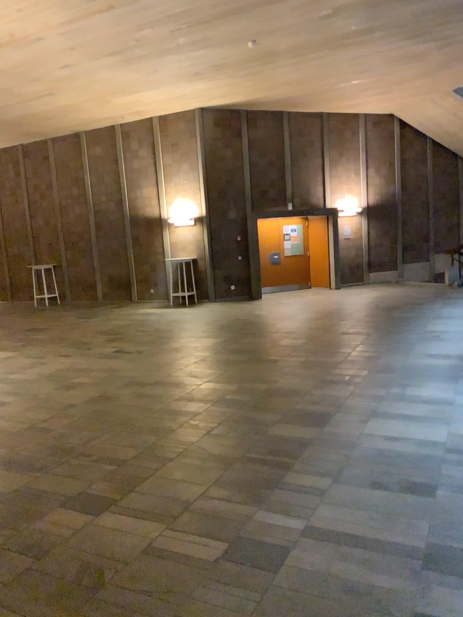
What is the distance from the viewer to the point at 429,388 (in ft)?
15.8

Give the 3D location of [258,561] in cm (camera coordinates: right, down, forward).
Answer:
(13, 124, 244)

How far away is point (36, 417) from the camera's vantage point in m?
4.78

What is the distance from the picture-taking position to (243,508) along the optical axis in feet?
9.61

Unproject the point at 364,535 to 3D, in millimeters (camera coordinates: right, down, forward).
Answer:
(678, 1184, 2592)

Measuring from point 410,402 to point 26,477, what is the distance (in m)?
3.14

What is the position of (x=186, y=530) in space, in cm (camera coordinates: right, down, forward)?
(-24, 123, 275)

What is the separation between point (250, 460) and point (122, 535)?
3.61 ft

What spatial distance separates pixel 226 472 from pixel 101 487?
0.82m

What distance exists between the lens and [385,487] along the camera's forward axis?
10.0ft

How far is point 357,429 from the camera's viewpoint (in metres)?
3.98

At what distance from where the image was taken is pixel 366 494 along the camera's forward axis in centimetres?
298

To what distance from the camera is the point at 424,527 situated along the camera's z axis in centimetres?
261

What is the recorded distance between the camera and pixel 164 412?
4695mm

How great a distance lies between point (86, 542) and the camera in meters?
2.70
